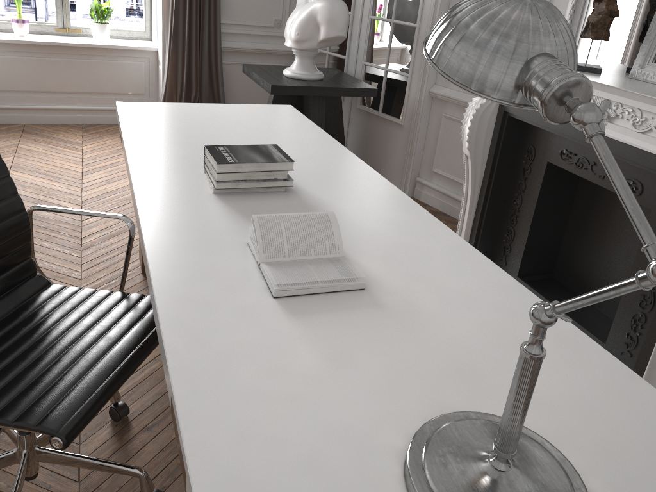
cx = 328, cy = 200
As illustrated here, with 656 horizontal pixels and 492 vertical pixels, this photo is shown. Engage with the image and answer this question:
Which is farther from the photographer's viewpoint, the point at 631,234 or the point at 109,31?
the point at 109,31

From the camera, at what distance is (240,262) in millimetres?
1408

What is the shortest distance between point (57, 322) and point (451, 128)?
2.87 meters

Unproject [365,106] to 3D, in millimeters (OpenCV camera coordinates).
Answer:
(287, -720, 4337)

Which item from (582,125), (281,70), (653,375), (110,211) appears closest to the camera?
(582,125)

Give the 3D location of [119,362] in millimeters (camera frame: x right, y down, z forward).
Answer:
(-481, 376, 1306)

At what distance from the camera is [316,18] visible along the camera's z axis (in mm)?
3638

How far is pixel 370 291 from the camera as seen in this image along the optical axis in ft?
4.41

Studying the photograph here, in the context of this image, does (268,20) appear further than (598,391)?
Yes

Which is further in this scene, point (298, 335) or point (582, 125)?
point (298, 335)

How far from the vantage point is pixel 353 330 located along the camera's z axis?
3.90 feet

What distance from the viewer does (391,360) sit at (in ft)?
3.64

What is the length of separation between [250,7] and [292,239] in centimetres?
375

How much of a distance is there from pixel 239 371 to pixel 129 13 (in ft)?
24.9

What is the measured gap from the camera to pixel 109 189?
3.65 m

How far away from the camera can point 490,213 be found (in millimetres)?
3104

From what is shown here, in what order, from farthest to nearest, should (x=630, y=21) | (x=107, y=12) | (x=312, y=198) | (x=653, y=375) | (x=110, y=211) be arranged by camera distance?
(x=107, y=12) → (x=110, y=211) → (x=630, y=21) → (x=653, y=375) → (x=312, y=198)

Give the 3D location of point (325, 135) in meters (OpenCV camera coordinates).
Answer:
(-0.01, -0.30, 2.59)

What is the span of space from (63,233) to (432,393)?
2574mm

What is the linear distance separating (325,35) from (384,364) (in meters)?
2.86

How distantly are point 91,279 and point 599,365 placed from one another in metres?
2.22

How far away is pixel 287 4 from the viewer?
15.8 feet

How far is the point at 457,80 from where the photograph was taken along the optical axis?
2.50ft
